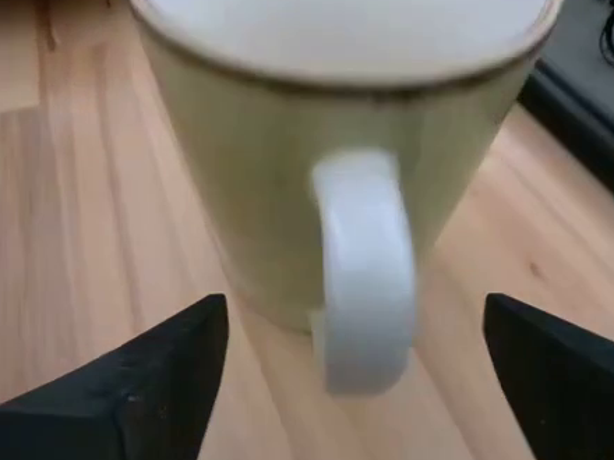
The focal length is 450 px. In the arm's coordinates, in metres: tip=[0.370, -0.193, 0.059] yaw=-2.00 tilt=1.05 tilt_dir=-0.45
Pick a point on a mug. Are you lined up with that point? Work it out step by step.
Mug: at (342, 81)
Spot straight below the gripper: (362, 308)
Offset right in the image ≈ -0.008 m
Offset up in the image ≈ 0.011 m
Image right, in the arm's axes = (cos(yaw), sin(yaw)) = (cos(-2.00), sin(-2.00)) = (-0.416, -0.909)
Image up, in the arm's axes = (-sin(yaw), cos(yaw)) = (0.909, -0.416)
Move = offset right * image right + offset up * image up = -0.008 * (-0.416, -0.909) + 0.011 * (0.909, -0.416) = (0.013, 0.003) m
Target = tip + move = (0.370, -0.193) + (0.013, 0.003) = (0.383, -0.190) m
Length of the move = sqrt(0.013^2 + 0.003^2) = 0.013 m
Lined up (within 0.02 m)? 0.013 < 0.02, so yes
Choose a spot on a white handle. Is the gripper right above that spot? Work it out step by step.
White handle: at (364, 328)
Spot straight below the gripper: (362, 308)
Offset right in the image ≈ -0.004 m
Offset up in the image ≈ -0.020 m
Image right, in the arm's axes = (cos(yaw), sin(yaw)) = (cos(-2.00), sin(-2.00)) = (-0.416, -0.909)
Image up, in the arm's axes = (-sin(yaw), cos(yaw)) = (0.909, -0.416)
Move = offset right * image right + offset up * image up = -0.004 * (-0.416, -0.909) + (-0.020) * (0.909, -0.416) = (-0.017, 0.012) m
Target = tip + move = (0.370, -0.193) + (-0.017, 0.012) = (0.353, -0.181) m
Length of the move = sqrt((-0.017)^2 + 0.012^2) = 0.021 m
Lined up (within 0.02 m)? 0.021 >= 0.02, so no
